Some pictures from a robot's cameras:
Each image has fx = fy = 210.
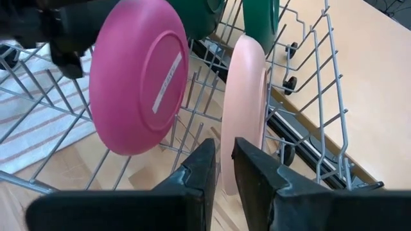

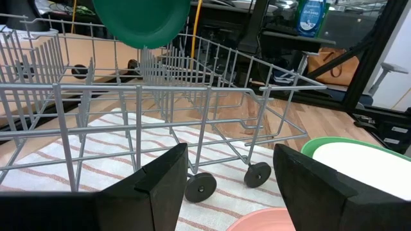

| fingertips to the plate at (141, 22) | 37.3 cm |
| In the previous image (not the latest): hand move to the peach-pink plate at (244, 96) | Right: 2.0 cm / up: 1.1 cm / forward: 6.3 cm |
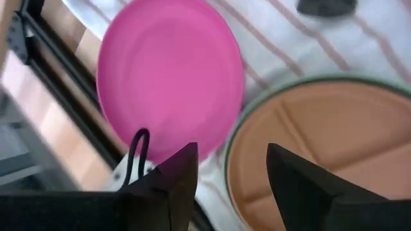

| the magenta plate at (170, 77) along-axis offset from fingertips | 14.6 cm |
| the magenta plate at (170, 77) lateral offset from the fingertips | Left: 5.4 cm |
